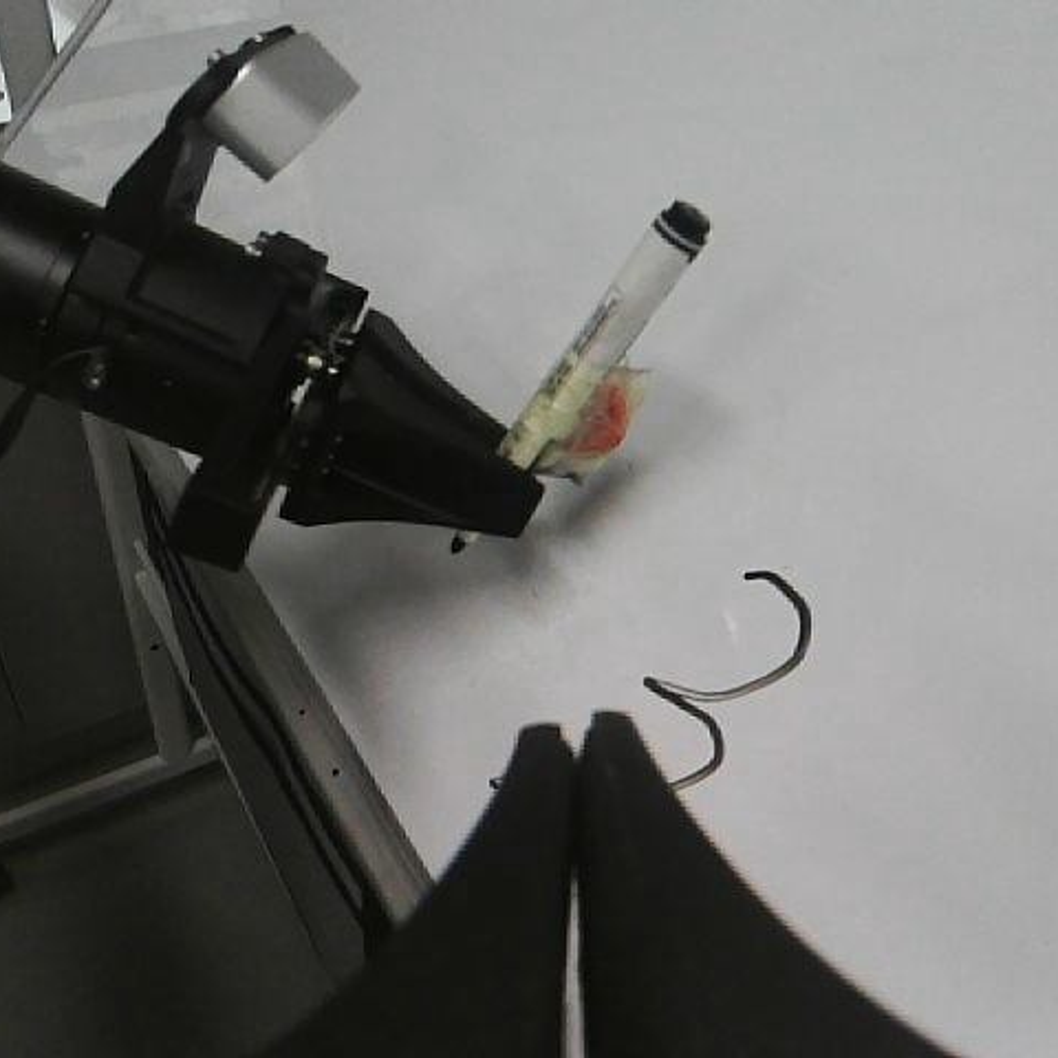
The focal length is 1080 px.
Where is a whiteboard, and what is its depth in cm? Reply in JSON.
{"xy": [962, 362], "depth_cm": 31.8}
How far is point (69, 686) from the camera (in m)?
1.29
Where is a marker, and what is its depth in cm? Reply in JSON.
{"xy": [677, 232], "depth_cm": 28.7}
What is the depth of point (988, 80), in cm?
34.4
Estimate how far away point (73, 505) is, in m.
1.15
